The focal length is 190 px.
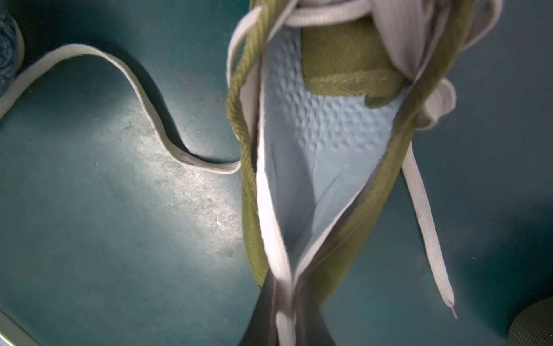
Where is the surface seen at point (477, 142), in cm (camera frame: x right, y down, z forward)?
(16.1, -2.1, 15.7)

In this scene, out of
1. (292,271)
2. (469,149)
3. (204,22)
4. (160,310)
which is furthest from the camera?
(160,310)

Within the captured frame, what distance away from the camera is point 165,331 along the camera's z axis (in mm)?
187

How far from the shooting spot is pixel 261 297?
0.070 m

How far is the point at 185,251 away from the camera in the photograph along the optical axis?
0.170 meters

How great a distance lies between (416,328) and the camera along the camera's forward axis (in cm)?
19.3

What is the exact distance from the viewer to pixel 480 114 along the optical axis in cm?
15.2

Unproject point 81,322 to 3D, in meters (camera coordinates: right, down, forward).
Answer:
(-0.187, 0.133, 0.182)

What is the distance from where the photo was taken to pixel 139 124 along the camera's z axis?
0.147 meters

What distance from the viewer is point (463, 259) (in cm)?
17.9

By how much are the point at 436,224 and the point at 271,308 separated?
0.579 ft

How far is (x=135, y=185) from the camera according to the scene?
15.7 centimetres

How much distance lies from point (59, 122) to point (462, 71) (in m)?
0.305

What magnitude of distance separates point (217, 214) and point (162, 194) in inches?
1.85

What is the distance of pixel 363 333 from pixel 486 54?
0.248m

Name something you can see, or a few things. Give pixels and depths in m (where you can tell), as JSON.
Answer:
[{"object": "loose white lace", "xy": [143, 99]}, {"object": "pale blue insole", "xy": [323, 143]}, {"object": "olive shoe", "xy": [344, 60]}, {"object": "green mat", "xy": [89, 210], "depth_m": 0.160}]

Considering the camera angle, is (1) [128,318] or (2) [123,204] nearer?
(2) [123,204]

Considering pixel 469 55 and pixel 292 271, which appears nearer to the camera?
pixel 292 271
